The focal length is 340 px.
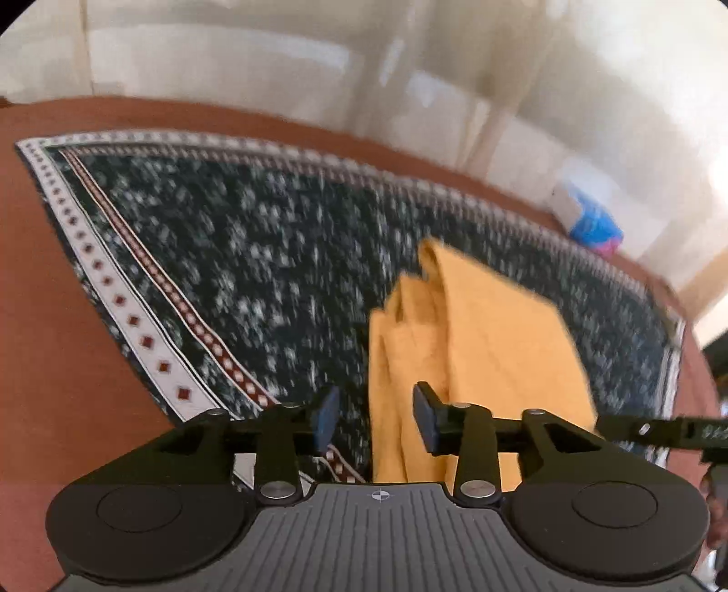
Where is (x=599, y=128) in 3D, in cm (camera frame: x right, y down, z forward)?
(35.1, -28.5, 39.8)

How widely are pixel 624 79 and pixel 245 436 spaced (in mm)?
596

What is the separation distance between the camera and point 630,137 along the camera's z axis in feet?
1.301

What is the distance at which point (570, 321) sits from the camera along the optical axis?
342mm

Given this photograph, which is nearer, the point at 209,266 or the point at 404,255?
the point at 209,266

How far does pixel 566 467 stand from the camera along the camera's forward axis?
6.2 centimetres

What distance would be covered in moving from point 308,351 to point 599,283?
17.18 inches

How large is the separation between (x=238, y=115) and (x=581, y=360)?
19.23 inches

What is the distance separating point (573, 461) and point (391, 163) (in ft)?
1.297

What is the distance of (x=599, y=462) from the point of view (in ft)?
0.198

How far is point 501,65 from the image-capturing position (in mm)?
335

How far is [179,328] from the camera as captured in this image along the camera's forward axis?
186 mm

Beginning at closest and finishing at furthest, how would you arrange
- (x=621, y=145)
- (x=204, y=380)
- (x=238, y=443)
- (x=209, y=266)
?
1. (x=238, y=443)
2. (x=204, y=380)
3. (x=209, y=266)
4. (x=621, y=145)

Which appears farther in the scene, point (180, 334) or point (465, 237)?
point (465, 237)

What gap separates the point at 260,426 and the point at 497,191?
1.576 ft

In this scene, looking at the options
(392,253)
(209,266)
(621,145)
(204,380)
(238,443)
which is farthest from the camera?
(621,145)

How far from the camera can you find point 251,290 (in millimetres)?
221

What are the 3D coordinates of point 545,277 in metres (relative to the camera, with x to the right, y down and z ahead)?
(0.199, -0.038, 0.370)

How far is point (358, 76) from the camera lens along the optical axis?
34.6 centimetres

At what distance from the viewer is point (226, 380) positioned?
0.181m

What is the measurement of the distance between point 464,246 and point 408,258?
7.9cm

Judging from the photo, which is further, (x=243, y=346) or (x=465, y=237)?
(x=465, y=237)

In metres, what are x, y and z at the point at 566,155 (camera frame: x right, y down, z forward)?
(0.305, -0.248, 0.449)
